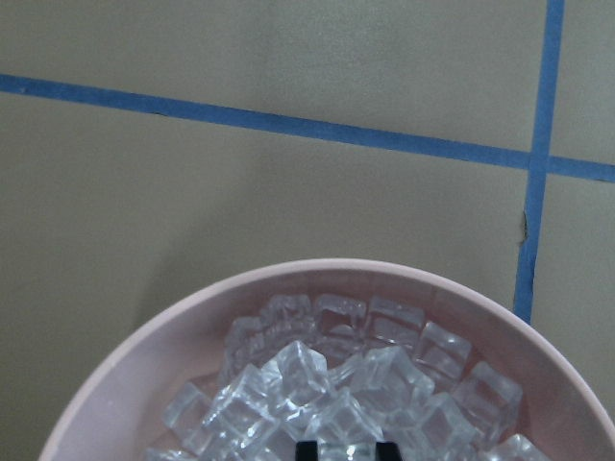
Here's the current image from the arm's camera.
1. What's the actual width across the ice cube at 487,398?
28 mm
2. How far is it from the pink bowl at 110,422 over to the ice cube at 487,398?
149 mm
